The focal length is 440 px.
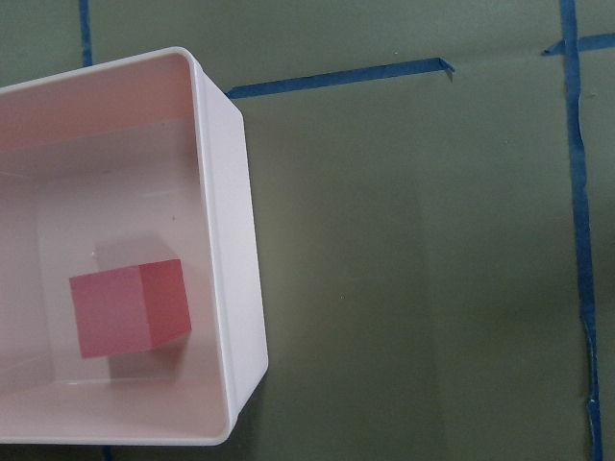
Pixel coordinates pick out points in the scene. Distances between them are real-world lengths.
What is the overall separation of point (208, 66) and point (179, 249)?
0.520 feet

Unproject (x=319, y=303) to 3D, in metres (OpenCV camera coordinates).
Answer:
(0.009, 0.060, 0.358)

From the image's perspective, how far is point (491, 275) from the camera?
0.33m

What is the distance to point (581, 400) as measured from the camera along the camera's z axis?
31.6 centimetres

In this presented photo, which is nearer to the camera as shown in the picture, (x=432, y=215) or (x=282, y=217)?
(x=432, y=215)

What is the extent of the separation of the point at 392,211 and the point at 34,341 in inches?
13.86

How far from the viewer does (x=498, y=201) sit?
1.079 ft

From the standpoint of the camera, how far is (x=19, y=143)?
406 millimetres

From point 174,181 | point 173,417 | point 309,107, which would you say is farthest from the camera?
point 174,181

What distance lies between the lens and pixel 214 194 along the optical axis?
0.915ft

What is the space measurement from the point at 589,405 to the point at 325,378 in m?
0.19

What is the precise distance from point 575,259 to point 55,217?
43.6 centimetres

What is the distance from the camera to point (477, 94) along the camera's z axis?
13.06 inches

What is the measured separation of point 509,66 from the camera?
32.7 cm

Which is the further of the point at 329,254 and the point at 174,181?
the point at 174,181

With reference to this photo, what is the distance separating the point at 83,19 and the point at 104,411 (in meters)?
0.34

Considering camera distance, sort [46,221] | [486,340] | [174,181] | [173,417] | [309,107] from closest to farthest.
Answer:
1. [173,417]
2. [486,340]
3. [309,107]
4. [174,181]
5. [46,221]

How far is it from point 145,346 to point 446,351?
0.22 m

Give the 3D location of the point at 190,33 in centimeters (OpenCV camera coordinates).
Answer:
(-10.2, -16.9, 38.4)

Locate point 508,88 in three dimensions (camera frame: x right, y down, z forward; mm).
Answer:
(147, -103, 327)

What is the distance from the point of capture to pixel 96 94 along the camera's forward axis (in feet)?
1.05

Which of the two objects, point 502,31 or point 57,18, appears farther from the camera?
point 57,18

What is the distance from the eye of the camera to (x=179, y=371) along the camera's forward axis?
0.38 metres
